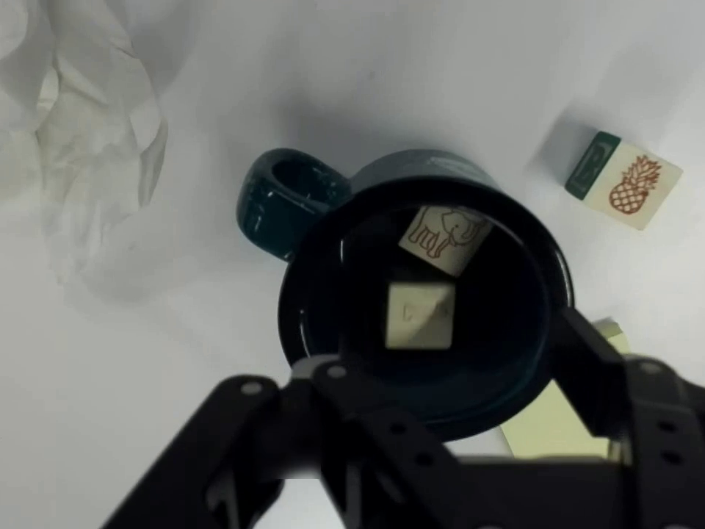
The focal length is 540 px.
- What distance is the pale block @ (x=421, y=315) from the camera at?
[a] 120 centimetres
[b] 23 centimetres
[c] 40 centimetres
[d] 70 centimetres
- [b]
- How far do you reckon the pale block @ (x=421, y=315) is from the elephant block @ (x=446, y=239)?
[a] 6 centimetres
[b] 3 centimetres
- [b]
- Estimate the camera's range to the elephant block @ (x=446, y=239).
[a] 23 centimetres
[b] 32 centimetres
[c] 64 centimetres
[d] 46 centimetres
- [a]
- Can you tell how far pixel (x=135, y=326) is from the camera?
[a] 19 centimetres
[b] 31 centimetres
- [b]
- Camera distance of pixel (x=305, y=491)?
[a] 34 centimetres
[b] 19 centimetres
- [a]
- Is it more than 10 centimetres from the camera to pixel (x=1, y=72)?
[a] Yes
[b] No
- [a]
